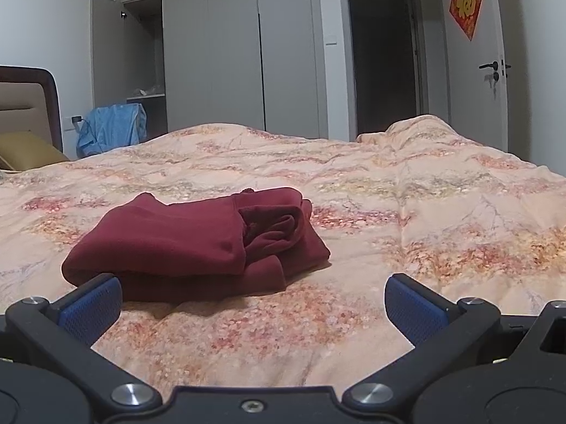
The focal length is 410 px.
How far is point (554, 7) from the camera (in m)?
1.767
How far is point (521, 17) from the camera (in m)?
2.202
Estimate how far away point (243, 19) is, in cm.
311.4
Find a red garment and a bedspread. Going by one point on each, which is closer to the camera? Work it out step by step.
Red garment: pixel (243, 254), depth ≈ 34.8 cm
Bedspread: pixel (432, 205), depth ≈ 60.6 cm
Comparison: 34.8 < 60.6
Closer: red garment
